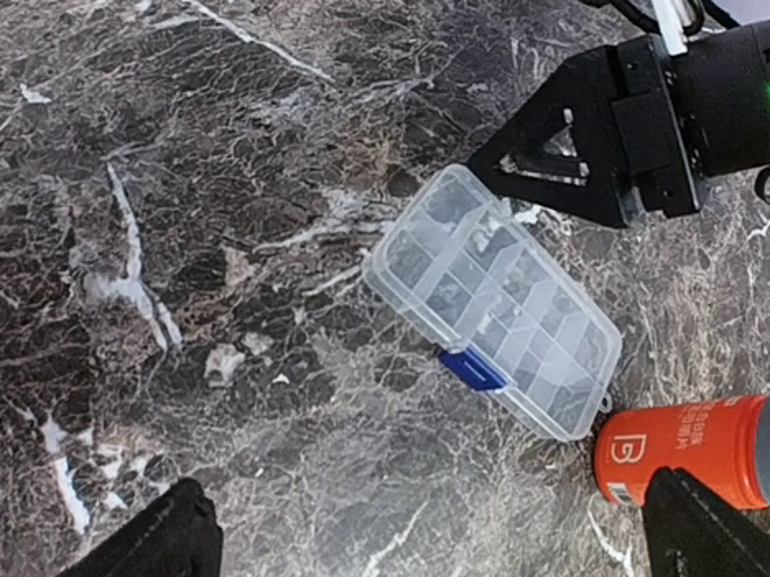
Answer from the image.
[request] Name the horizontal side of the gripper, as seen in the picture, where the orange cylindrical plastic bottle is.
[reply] right
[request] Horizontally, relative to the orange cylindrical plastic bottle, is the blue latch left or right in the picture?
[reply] left
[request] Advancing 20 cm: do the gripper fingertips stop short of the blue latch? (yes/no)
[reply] No
